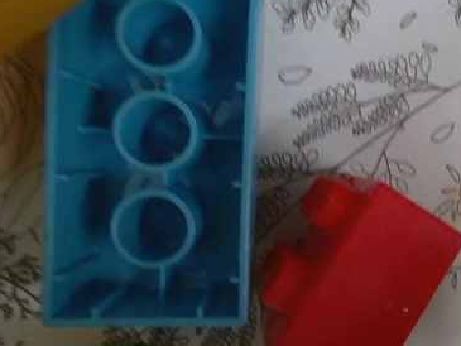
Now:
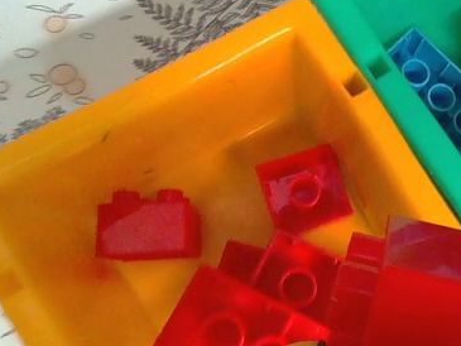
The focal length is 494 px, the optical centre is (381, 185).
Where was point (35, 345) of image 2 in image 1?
out of view
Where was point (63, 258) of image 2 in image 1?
out of view
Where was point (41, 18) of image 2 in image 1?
out of view
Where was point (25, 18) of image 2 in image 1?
out of view
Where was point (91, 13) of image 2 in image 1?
out of view
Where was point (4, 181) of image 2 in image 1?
out of view
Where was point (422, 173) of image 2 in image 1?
out of view
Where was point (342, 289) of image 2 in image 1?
on the gripper
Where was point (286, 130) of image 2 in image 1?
out of view
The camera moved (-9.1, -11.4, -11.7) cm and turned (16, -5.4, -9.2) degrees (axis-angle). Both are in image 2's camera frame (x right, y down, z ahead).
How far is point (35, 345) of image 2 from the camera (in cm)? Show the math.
Same point in image 1: out of view, so can't triangulate
Depth: about 12.9 cm
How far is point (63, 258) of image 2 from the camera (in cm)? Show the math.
Same point in image 1: out of view, so can't triangulate
Depth: about 15.7 cm
